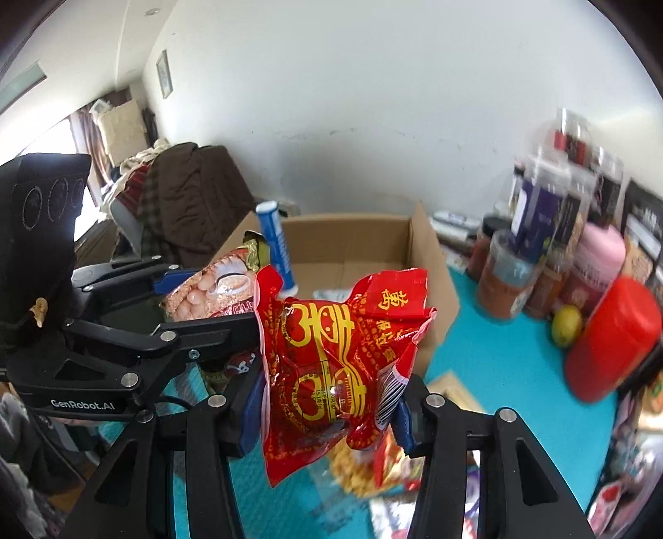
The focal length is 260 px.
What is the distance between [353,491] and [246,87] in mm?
1104

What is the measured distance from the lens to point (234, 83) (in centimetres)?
72.8

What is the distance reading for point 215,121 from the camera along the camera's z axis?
3.235 ft

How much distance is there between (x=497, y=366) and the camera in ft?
0.853

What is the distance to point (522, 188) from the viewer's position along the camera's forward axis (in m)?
0.210

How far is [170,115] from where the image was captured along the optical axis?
4.616ft

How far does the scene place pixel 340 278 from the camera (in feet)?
1.360

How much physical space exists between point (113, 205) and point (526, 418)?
1.027 meters

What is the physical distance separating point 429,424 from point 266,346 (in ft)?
0.227

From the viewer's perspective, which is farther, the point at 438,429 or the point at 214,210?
the point at 214,210

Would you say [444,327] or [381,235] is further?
[381,235]

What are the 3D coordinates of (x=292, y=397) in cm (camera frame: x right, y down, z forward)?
(-1.3, 4.4, 9.1)

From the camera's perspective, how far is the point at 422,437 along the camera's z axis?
0.207ft

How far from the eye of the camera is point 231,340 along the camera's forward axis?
108 millimetres

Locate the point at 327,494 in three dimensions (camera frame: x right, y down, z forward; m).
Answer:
(0.001, 0.203, 0.184)

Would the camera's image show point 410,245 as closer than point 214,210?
Yes

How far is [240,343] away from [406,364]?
0.244 feet

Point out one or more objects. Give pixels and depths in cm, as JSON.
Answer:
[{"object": "red snack packet", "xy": [340, 360], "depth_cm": 9.5}]
